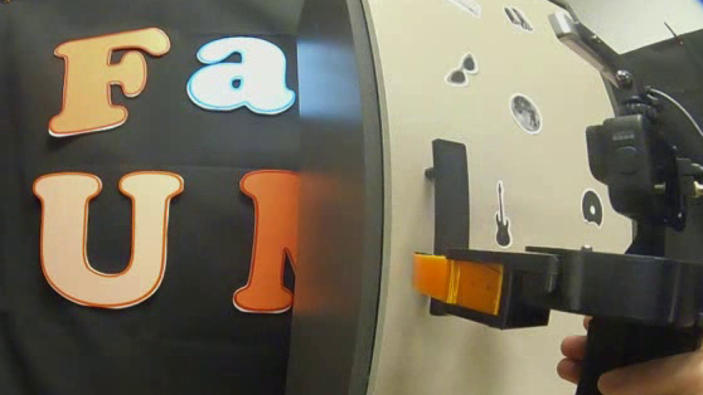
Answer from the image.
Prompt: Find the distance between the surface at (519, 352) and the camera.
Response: About 36.1 centimeters

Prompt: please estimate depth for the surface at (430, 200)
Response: About 35.3 centimeters

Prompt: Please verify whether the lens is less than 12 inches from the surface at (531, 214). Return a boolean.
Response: False

